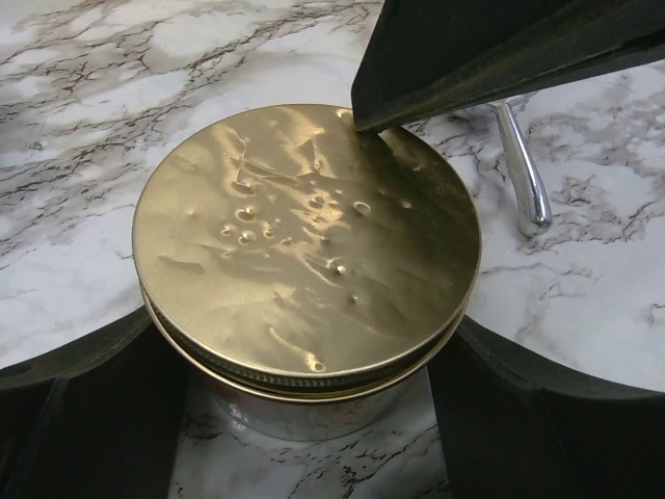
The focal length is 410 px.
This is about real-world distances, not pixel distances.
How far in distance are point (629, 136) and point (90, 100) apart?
0.984ft

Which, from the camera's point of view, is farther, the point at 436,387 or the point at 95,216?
the point at 95,216

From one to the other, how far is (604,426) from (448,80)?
0.224 feet

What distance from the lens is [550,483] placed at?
64 mm

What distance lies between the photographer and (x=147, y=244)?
89 millimetres

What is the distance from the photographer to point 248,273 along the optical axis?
8.7 centimetres

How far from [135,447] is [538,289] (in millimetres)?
157

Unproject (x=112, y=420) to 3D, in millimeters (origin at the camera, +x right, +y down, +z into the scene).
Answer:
(-46, 35, 84)

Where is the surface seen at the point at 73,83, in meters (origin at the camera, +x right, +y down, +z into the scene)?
(-0.137, -0.089, 0.210)

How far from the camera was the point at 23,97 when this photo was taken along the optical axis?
0.660 feet

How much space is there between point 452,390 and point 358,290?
4.4cm

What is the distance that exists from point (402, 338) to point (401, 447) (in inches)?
2.69

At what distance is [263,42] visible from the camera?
0.820ft

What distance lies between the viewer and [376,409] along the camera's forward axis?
0.437 feet

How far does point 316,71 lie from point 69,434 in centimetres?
22.3

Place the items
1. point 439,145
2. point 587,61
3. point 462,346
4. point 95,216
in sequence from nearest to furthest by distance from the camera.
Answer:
1. point 587,61
2. point 462,346
3. point 95,216
4. point 439,145

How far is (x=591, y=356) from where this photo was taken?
15.7 centimetres

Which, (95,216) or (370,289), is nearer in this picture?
(370,289)

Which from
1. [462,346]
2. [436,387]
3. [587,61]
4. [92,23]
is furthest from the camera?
[92,23]

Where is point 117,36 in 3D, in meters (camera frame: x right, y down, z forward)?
(-0.128, -0.128, 0.237)

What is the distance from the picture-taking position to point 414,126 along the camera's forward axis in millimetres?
221

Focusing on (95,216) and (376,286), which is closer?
(376,286)

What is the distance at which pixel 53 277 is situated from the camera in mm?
151
